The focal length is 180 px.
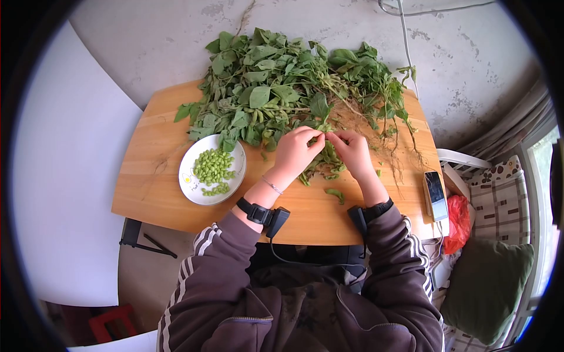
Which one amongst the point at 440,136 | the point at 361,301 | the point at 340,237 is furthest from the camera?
the point at 440,136

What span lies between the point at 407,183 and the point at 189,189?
0.610 meters

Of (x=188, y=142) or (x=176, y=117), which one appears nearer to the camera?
(x=188, y=142)

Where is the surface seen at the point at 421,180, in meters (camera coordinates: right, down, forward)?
(0.401, -0.011, 0.442)

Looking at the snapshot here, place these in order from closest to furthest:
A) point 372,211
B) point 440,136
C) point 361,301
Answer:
point 361,301
point 372,211
point 440,136

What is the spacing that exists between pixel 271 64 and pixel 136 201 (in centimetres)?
59.6

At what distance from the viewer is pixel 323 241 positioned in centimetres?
40.3

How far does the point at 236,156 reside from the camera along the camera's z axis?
1.502ft

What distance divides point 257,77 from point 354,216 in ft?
1.342

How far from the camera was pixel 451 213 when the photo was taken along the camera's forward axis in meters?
0.647

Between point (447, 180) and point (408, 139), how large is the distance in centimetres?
47.5

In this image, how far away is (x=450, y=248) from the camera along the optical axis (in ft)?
1.924

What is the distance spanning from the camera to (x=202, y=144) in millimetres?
478

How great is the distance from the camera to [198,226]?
0.435 metres

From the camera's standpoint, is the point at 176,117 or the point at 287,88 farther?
the point at 176,117

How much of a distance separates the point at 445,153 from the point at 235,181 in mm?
886

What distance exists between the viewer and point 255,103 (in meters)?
0.437

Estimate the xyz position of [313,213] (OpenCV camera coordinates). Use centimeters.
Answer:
(5.7, 6.8, 41.9)

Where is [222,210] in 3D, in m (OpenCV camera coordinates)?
(-0.172, 0.067, 0.436)

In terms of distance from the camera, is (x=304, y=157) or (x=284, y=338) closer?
(x=284, y=338)

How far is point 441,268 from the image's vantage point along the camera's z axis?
0.585 m

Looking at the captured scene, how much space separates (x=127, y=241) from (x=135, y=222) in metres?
0.182

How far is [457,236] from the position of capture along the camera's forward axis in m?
0.548
